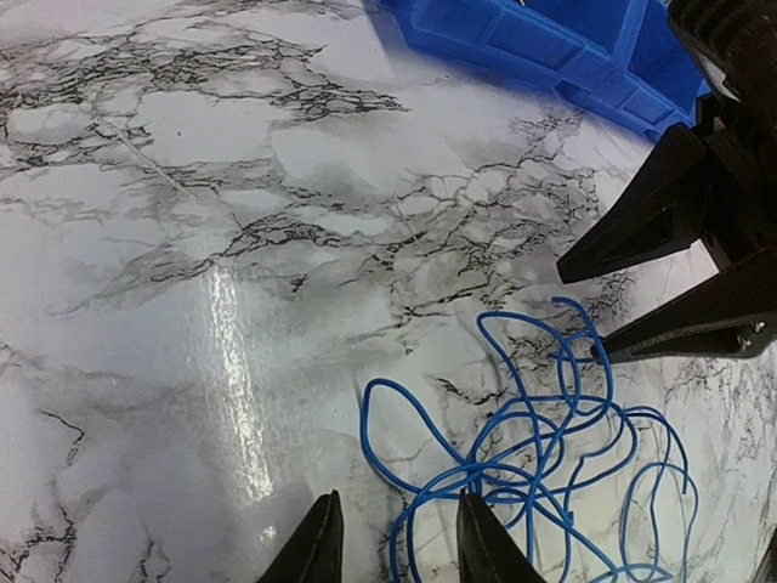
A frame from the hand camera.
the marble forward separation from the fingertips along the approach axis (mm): 76
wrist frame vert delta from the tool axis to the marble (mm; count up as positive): +58
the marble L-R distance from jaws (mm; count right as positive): -46
